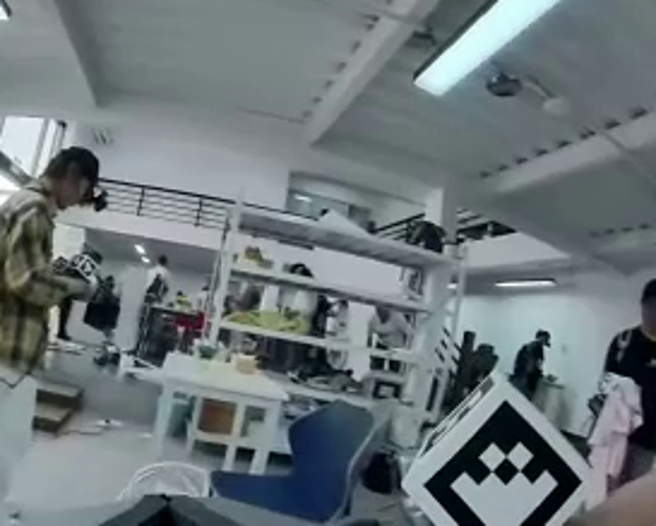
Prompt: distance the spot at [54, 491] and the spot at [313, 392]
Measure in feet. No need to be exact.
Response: 6 feet.

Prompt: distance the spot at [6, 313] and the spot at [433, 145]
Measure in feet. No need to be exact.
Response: 12 feet.

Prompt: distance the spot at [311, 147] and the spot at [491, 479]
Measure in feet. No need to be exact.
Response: 12 feet.

